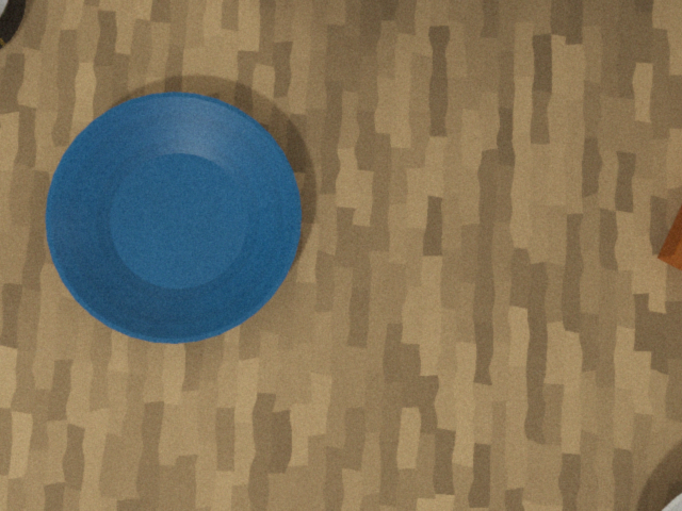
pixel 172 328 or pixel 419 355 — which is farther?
pixel 419 355

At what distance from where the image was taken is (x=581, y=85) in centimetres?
49.7

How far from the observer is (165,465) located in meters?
0.454

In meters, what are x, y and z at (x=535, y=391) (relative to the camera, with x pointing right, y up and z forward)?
(0.124, -0.086, 0.476)

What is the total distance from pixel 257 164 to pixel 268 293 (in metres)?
0.082

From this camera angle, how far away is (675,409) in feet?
1.581

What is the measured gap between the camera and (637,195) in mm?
493

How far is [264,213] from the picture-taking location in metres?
0.463

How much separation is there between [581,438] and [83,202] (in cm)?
34.5

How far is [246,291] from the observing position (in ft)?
1.483

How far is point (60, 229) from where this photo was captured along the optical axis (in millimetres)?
442

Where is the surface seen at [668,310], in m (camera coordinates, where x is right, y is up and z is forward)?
(0.212, -0.036, 0.487)

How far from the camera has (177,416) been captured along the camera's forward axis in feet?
1.501

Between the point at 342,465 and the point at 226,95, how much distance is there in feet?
0.812

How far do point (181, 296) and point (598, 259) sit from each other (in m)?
0.269
